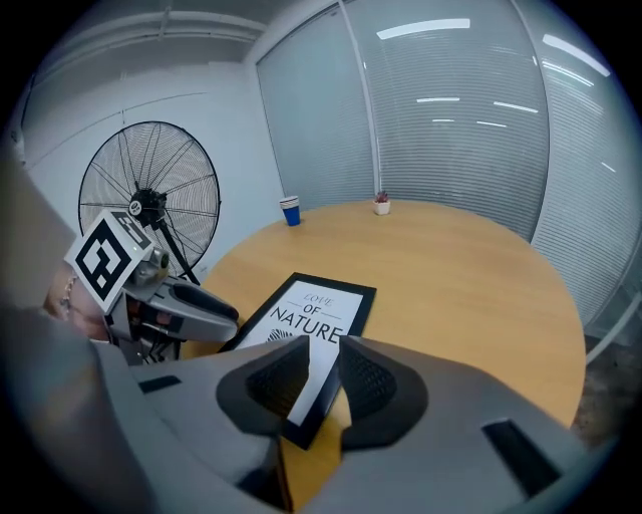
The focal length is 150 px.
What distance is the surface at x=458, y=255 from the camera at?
26.9 cm
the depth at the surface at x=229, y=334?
15.1 cm
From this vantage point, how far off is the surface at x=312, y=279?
26.5 cm
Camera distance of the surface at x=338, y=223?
54.0 cm
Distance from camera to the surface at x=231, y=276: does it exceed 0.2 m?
yep
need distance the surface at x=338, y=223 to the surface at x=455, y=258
38.0 cm
